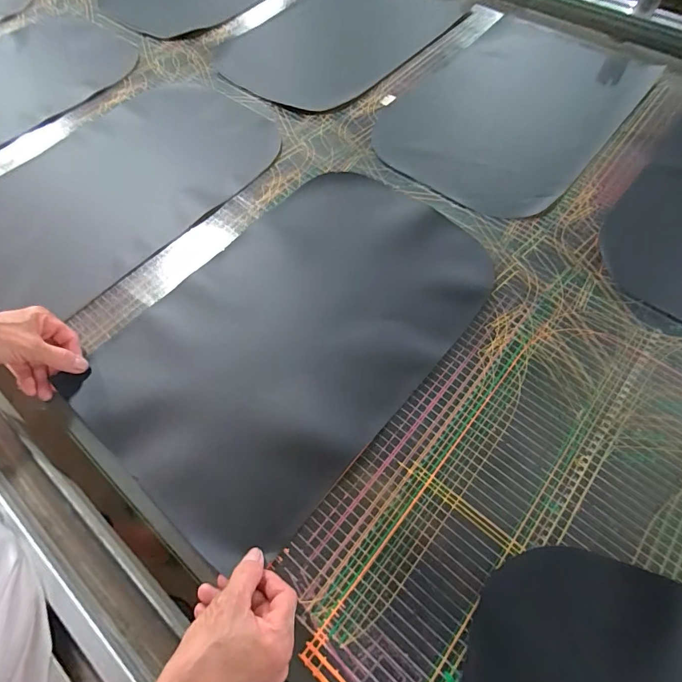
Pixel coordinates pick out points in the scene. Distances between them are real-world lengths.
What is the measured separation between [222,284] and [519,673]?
555 millimetres

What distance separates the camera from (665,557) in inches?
14.17

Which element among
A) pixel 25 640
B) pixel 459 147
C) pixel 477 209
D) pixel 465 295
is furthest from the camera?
pixel 459 147

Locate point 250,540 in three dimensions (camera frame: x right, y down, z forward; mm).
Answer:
(-89, 195, 369)

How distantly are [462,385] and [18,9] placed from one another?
49.52 inches

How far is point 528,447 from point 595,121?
0.57m

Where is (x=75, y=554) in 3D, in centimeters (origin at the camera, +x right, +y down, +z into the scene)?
(-25.8, 20.7, 36.6)

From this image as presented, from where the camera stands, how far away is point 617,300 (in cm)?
49.3

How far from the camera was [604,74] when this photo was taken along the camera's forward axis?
27.54 inches

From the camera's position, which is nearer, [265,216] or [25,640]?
[25,640]

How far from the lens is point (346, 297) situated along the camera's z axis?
509mm

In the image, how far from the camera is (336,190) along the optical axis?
0.59 meters

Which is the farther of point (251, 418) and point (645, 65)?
point (645, 65)

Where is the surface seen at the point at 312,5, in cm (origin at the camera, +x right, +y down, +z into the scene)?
(-6.0, -69.4, 81.6)

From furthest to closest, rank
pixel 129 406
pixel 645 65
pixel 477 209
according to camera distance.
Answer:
1. pixel 645 65
2. pixel 477 209
3. pixel 129 406

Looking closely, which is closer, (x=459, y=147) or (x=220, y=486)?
(x=220, y=486)

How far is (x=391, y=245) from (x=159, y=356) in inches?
13.16

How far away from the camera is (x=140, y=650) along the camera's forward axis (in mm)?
330

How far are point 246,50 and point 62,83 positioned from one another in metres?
0.36

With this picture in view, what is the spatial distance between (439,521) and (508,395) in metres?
0.16

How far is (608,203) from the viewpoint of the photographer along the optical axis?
570mm

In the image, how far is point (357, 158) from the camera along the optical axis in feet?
2.02

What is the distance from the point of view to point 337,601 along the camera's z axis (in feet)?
1.15
